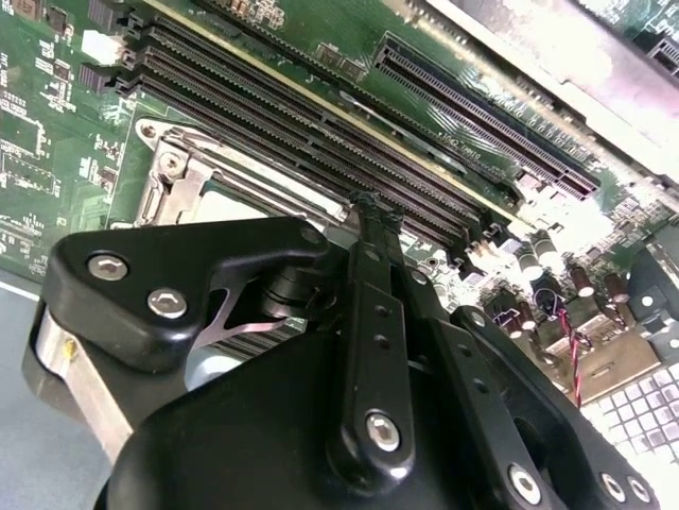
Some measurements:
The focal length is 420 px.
Q1. Measure the straight-line distance from pixel (46, 19) to the cover at (185, 181). I need it in m.
A1. Approximately 0.065 meters.

Q2. Find the depth of the cover at (185, 181). I need it in m.
A2. Roughly 0.160 meters from the viewpoint.

Q3. What's the range from the camera to pixel (553, 299), in m?
A3. Roughly 0.175 meters from the viewpoint.

Q4. Can you tell how far pixel (151, 133) is from the camera, in m?
A4. The depth is 0.157 meters.

